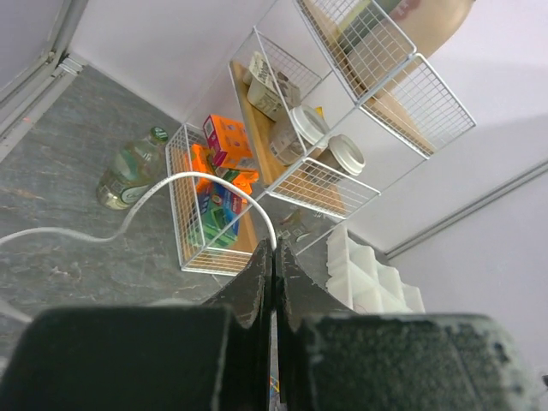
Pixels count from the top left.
(1) Say whether the spot at column 484, row 284 is located less than 70 centimetres from the camera that shot this.
a) No
b) Yes
Solution: a) No
(2) Need the closer of the spot at column 413, row 181 and the spot at column 469, row 87 to the camera.
a) the spot at column 413, row 181
b) the spot at column 469, row 87
Solution: b) the spot at column 469, row 87
(3) For this image, determine the depth of the spot at column 371, row 105.
a) 82.2 centimetres
b) 39.6 centimetres
c) 170.7 centimetres
d) 354.3 centimetres
Solution: b) 39.6 centimetres
(4) Checking: how far is the spot at column 228, row 223 from my camera right now?
a) 61.5 centimetres
b) 39.2 centimetres
c) 25.0 centimetres
Solution: a) 61.5 centimetres
(5) Which one's nearer, the spot at column 189, row 263 or the spot at column 340, row 160?
a) the spot at column 340, row 160
b) the spot at column 189, row 263
Solution: a) the spot at column 340, row 160
(6) How far does the spot at column 371, row 105 sit from the spot at column 484, row 284?
a) 50.4 centimetres
b) 29.4 centimetres
c) 17.2 centimetres
d) 86.4 centimetres
Solution: d) 86.4 centimetres
(7) How far apart are the spot at column 413, row 181 and the spot at column 189, row 263 in real space, point to point?
a) 139.0 centimetres
b) 76.5 centimetres
Solution: b) 76.5 centimetres
